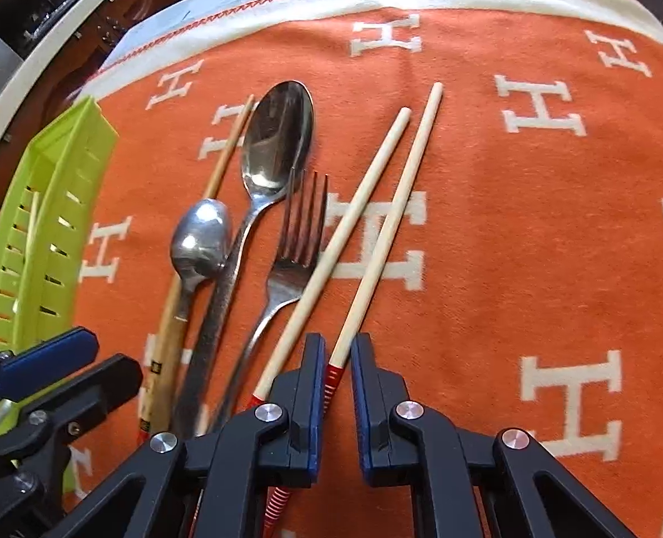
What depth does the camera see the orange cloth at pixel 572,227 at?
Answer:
0.119 m
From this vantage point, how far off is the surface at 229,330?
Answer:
0.146 m
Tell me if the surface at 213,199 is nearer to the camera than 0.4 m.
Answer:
yes
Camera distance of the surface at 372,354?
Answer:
0.108 m
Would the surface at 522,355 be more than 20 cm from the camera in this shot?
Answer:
no
